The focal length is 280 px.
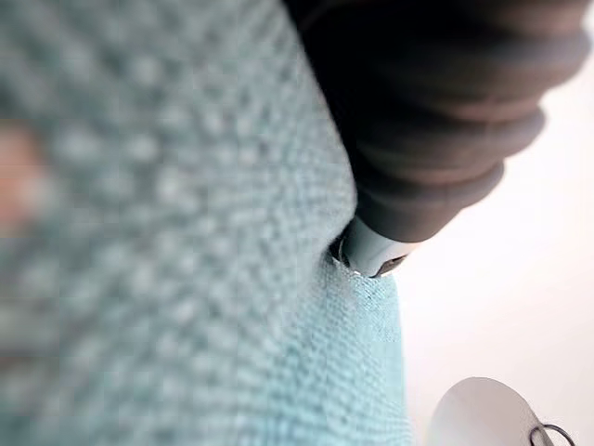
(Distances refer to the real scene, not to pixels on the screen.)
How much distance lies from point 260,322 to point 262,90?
0.249ft

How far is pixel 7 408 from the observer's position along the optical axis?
0.06 metres

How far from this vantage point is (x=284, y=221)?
0.10m

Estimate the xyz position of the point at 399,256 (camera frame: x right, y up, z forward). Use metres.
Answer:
(0.032, -0.009, 0.094)

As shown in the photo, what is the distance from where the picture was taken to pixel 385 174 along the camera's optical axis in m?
0.07

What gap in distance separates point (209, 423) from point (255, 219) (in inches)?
2.41

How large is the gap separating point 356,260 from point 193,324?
5.5 centimetres

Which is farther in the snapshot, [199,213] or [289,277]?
[289,277]

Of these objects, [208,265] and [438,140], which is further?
[208,265]

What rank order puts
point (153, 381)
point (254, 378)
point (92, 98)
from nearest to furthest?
point (92, 98) < point (153, 381) < point (254, 378)

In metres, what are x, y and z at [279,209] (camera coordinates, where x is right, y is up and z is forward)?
(-0.007, 0.006, 0.080)

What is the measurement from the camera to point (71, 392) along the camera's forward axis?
2.54 inches

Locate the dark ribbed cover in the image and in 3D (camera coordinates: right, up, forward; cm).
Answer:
(437,120), at (2.8, 2.3, 5.9)

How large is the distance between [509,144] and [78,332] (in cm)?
10.7

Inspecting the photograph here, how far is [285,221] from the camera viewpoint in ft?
0.31

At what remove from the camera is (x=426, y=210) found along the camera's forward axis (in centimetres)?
7.6

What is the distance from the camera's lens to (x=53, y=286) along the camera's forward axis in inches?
2.60

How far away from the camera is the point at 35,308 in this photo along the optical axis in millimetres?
63
